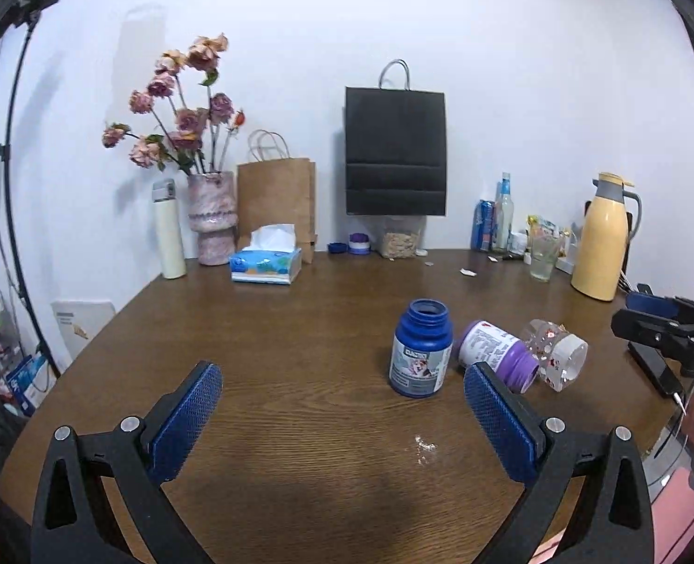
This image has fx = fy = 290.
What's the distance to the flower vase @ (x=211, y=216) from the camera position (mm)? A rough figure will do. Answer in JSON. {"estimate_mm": 624}
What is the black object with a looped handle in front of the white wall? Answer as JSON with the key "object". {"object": "paper bag"}
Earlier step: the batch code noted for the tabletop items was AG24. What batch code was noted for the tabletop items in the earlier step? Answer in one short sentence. The batch code noted was AG24.
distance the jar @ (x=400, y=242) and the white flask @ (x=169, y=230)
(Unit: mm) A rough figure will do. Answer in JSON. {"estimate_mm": 572}
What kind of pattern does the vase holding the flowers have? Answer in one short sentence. The vase has a pinkish, marbled pattern.
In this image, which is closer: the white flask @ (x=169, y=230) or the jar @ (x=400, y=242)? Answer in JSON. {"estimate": "white flask"}
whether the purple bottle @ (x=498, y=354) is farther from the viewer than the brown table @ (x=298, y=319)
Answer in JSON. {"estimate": false}
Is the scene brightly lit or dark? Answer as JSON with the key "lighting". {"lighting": "brightly lit"}
